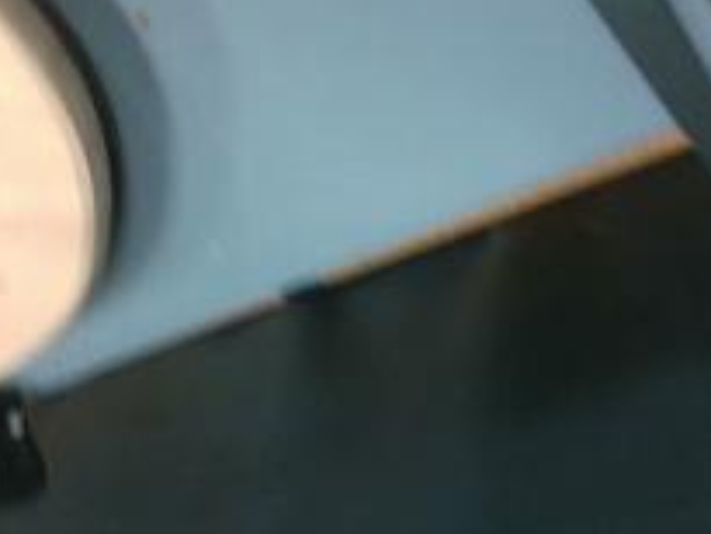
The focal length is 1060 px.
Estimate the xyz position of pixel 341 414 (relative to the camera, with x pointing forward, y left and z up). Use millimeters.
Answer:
(420, 6, -59)

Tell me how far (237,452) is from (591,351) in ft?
0.512

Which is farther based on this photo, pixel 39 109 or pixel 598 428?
pixel 598 428

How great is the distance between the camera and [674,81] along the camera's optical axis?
14.7 centimetres

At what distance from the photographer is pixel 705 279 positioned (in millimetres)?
366

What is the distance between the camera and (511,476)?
331 mm

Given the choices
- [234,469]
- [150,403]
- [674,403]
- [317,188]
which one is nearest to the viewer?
[317,188]

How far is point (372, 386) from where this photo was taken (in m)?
0.425

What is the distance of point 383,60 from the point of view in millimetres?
154

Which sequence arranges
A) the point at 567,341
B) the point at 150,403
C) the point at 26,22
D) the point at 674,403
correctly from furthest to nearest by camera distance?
the point at 150,403 → the point at 567,341 → the point at 674,403 → the point at 26,22

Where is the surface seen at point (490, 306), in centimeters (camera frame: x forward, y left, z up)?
(42.4, -5.4, -1.6)

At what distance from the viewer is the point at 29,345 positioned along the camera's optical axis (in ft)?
0.581

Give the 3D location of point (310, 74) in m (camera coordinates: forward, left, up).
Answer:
(0.157, 0.007, 0.028)

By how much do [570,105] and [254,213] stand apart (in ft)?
0.179

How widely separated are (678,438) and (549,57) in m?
0.189

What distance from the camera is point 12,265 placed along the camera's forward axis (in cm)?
16.6

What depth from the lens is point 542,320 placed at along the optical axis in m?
0.396

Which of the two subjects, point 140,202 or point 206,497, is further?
point 206,497

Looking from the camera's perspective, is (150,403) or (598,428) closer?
(598,428)

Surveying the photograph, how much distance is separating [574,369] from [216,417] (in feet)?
0.569

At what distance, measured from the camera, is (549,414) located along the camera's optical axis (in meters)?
0.346

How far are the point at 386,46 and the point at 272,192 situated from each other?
0.033 meters

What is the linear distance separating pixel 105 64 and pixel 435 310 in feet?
0.977
